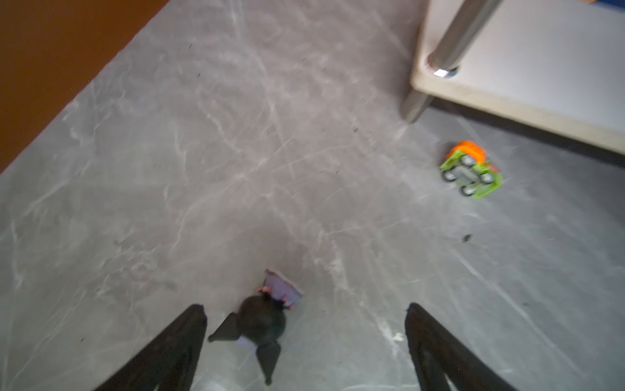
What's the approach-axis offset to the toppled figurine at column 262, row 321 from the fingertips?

The axial distance from the jaws to the toppled figurine at column 262, row 321 is 3.7 cm.

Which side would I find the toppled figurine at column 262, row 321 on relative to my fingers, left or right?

Measured against the claw, the toppled figurine at column 262, row 321 lies left.

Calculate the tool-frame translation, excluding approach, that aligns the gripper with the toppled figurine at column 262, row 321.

The sideways and vertical offset from the gripper's axis to the toppled figurine at column 262, row 321 is 2.8 cm left and 5.5 cm down.

